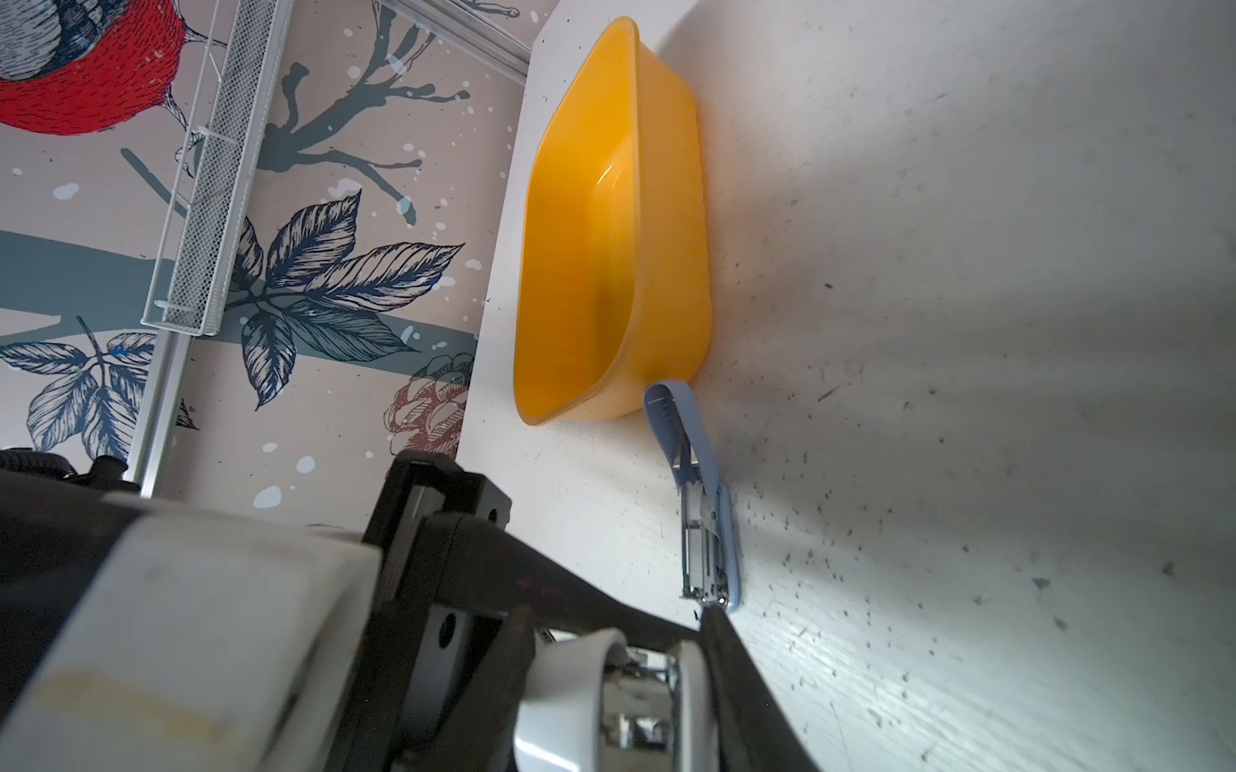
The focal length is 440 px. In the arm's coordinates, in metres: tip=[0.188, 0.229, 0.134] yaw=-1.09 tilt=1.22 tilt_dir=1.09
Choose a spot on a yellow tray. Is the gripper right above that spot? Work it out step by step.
Yellow tray: at (615, 303)
Going straight down, the gripper lands at: (896, 605)
Offset right in the image ≈ -0.160 m
Offset up in the image ≈ 0.200 m
Image right, in the arm's axes = (cos(yaw), sin(yaw)) = (cos(-1.09), sin(-1.09)) = (0.462, -0.887)
Image up, in the arm's axes = (-sin(yaw), cos(yaw)) = (0.887, 0.462)
Move = offset right × image right + offset up × image up = -0.160 × (0.462, -0.887) + 0.200 × (0.887, 0.462) = (0.103, 0.234) m
Target = tip + move = (0.188, 0.229) + (0.103, 0.234) = (0.291, 0.463) m
Length of the move = √(0.103² + 0.234²) = 0.256 m
Lined up (within 0.02 m)? 0.256 ≥ 0.02, so no
